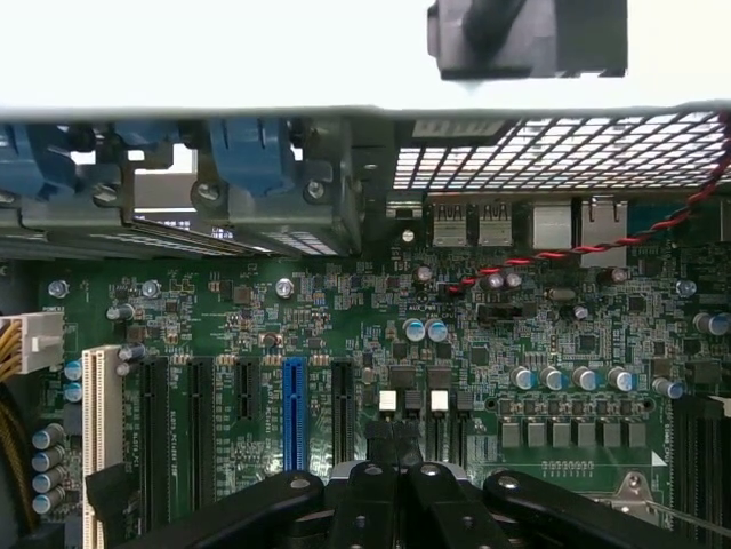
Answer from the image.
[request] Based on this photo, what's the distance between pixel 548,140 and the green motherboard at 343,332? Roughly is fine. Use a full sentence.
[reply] Pixel 548,140 and the green motherboard at 343,332 are 12 cm apart.
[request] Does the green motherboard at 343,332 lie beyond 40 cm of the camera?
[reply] nope
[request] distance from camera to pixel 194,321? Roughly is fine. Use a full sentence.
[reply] Pixel 194,321 appears at a camera distance of 20 cm.
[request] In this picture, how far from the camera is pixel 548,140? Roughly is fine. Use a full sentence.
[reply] From the look of it, pixel 548,140 is 10 cm from the camera.
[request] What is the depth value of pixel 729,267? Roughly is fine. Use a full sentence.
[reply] Measured from the camera, pixel 729,267 is 19 cm away.
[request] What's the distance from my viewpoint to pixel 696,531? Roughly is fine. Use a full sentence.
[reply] The image puts pixel 696,531 at a depth of 19 cm.
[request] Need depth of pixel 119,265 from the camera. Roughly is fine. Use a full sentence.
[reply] Pixel 119,265 is at a depth of 20 cm.
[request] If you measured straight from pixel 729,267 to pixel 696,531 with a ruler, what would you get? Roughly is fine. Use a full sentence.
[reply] Measured in 3D, the distance from pixel 729,267 to pixel 696,531 is 11 cm.
